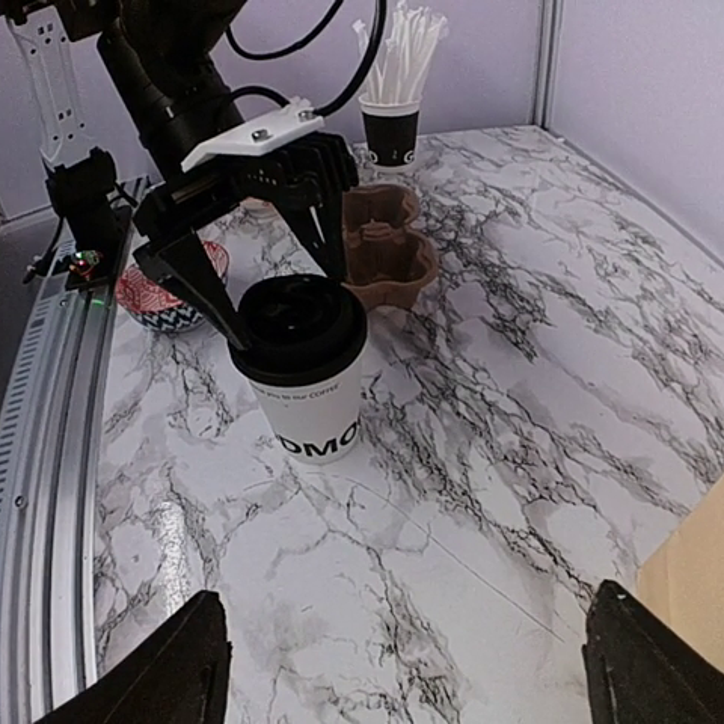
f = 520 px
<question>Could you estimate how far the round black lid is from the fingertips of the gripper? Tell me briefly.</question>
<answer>That's about 9.1 in.</answer>
